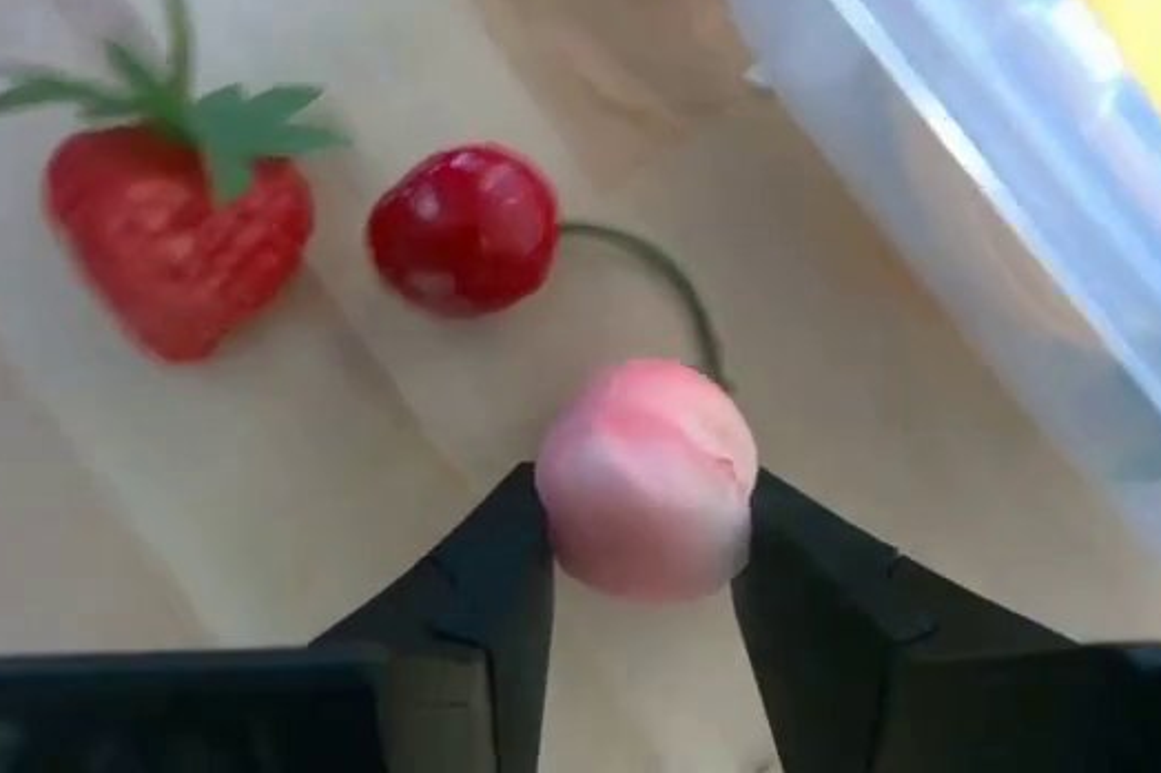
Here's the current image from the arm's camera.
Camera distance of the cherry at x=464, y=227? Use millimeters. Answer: 98 mm
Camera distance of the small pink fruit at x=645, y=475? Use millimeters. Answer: 86 mm
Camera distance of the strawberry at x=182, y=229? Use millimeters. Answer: 94 mm
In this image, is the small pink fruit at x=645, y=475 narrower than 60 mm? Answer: yes
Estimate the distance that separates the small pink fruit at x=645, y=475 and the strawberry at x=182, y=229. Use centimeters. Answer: 6.8 cm
